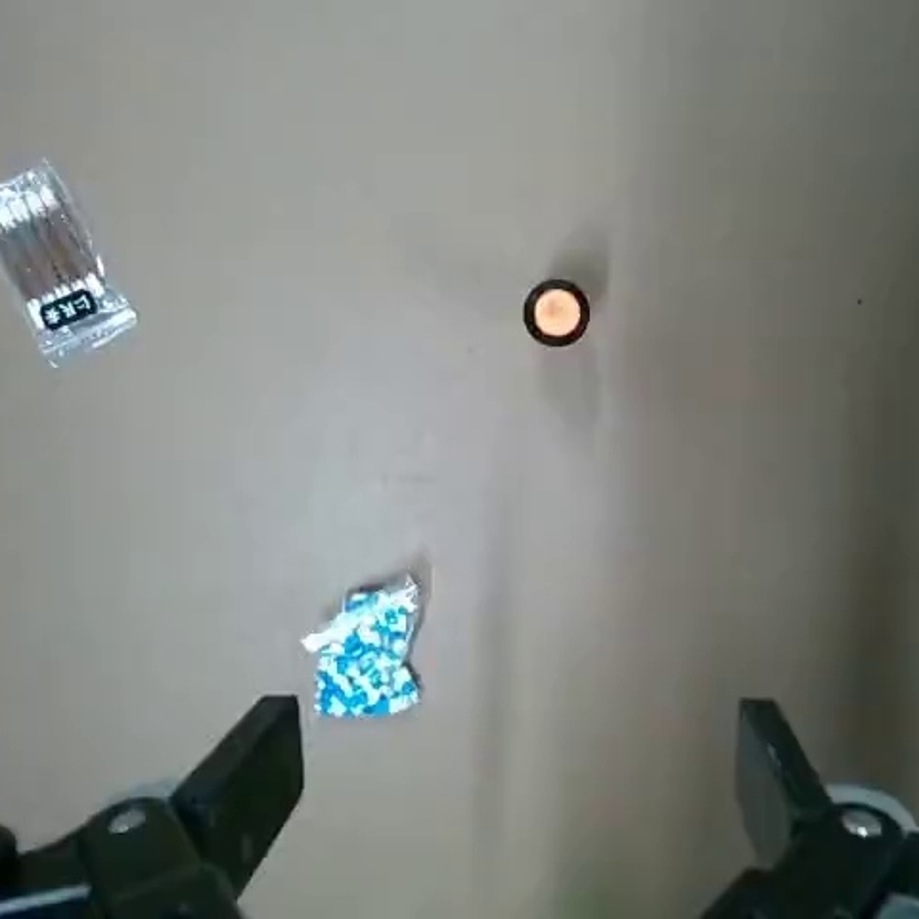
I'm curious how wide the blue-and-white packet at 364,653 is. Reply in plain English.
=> That'd be about 89 mm.
